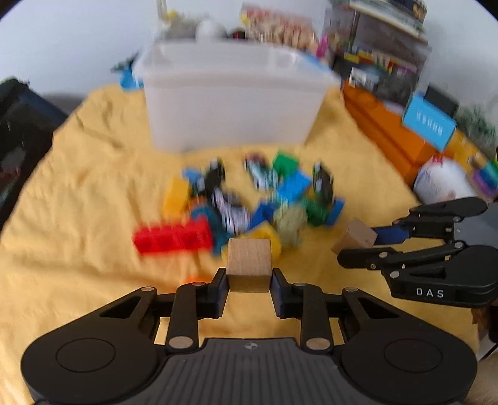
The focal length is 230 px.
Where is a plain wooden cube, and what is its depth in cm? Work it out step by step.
Pixel: (248, 265)
Edges: (248, 292), (249, 238)
Apparent size = sqrt((249 - 248)^2 + (292 - 238)^2) = 54 px
Physical size: about 3.4 cm
Depth = focal length * physical size / apparent size = 230 * 3.4 / 54 = 14.5 cm
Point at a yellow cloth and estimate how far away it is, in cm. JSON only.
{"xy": [78, 218], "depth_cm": 20.5}
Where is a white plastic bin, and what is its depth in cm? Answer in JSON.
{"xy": [230, 103], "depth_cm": 24.9}
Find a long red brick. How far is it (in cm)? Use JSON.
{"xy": [173, 238], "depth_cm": 19.1}
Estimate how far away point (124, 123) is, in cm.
32.4
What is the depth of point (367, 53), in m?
0.46
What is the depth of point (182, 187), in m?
0.22
